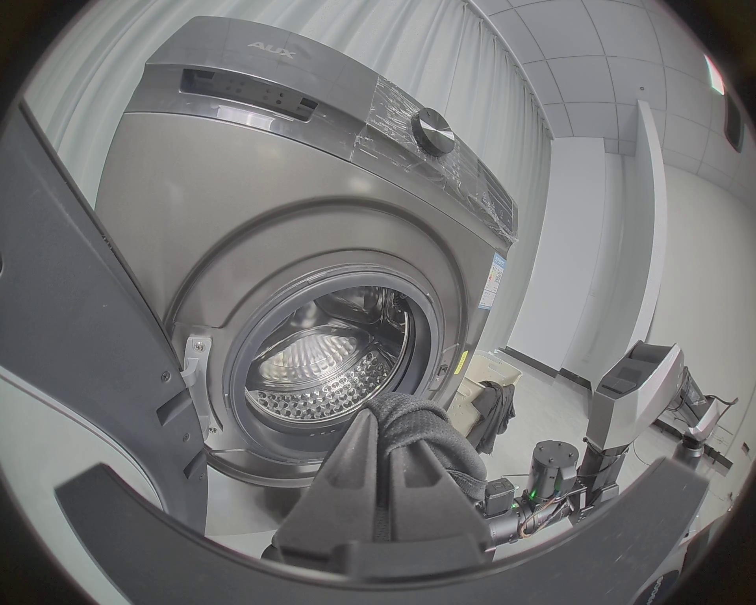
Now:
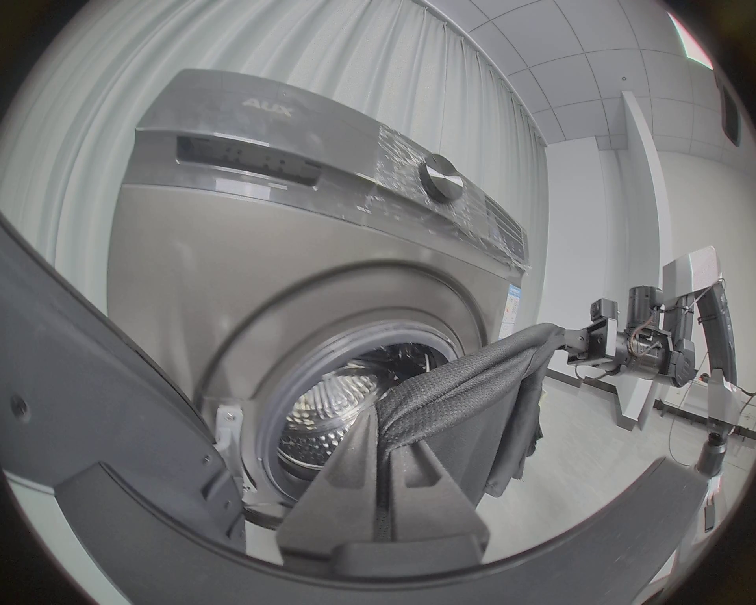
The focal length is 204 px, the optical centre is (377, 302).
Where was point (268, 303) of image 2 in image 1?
[248, 226]
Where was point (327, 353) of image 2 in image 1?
[302, 285]
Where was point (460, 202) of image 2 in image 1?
[451, 158]
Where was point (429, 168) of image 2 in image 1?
[422, 120]
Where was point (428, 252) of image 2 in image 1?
[412, 199]
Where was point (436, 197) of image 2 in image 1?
[426, 148]
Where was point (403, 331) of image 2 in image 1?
[381, 274]
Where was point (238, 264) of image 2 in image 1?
[224, 184]
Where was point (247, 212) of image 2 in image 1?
[239, 137]
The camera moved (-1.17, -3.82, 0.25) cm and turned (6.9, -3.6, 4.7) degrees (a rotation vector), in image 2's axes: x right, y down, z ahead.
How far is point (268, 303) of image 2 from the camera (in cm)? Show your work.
In image 1: (248, 226)
Lens distortion: too large to triangulate
Estimated depth ≈ 16.0 cm
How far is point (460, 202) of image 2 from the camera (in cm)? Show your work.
In image 1: (451, 158)
Lens distortion: too large to triangulate
Estimated depth ≈ 24.3 cm
